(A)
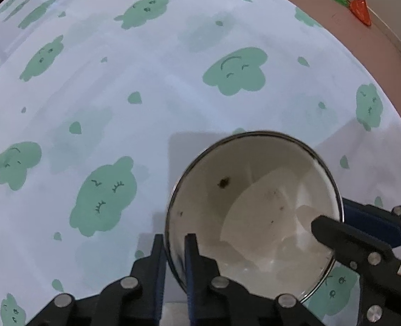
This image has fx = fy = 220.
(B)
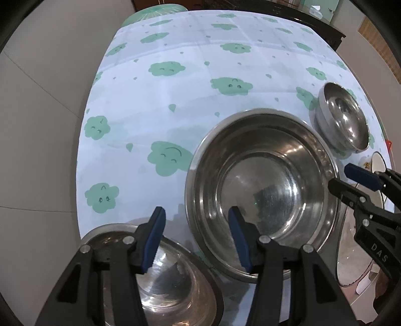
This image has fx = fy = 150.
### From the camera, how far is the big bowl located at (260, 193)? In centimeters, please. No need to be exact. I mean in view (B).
Roughly 18 cm.

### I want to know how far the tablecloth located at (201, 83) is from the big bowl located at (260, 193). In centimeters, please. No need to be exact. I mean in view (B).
Roughly 19 cm.

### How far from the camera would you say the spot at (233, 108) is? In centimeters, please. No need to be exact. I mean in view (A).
Roughly 17 cm.

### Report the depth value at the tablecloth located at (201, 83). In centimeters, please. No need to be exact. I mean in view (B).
Roughly 22 cm.

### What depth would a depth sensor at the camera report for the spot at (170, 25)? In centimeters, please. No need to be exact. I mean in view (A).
Roughly 19 cm.

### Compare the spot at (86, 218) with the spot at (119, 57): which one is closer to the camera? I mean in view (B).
The spot at (86, 218).

